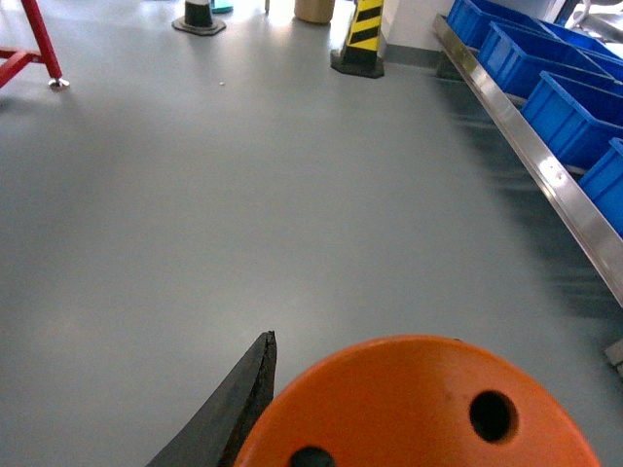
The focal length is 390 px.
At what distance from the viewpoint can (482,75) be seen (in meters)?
1.757

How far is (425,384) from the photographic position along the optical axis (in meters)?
0.073

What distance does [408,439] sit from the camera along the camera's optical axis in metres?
0.070

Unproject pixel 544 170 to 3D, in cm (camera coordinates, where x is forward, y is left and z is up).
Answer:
(134.8, -78.8, 25.0)

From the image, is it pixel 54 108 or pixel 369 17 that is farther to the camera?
pixel 369 17

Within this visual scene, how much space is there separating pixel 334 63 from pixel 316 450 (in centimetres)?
259.7

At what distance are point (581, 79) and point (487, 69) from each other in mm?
383

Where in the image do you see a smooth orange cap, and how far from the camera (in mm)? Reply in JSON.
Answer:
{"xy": [429, 404], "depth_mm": 72}

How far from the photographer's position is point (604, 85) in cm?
169.2

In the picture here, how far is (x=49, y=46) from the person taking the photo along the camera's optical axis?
1.681m

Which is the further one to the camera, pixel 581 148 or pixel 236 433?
pixel 581 148

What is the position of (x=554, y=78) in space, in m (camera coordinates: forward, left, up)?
(1.460, -0.891, 0.621)

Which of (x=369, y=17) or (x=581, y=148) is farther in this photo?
(x=369, y=17)

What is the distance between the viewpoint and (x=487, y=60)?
1.777 m

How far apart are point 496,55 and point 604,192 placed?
2.844ft

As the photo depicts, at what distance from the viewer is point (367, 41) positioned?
2.309m

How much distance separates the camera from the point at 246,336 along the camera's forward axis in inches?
43.52

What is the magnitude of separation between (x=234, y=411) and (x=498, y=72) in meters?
1.959
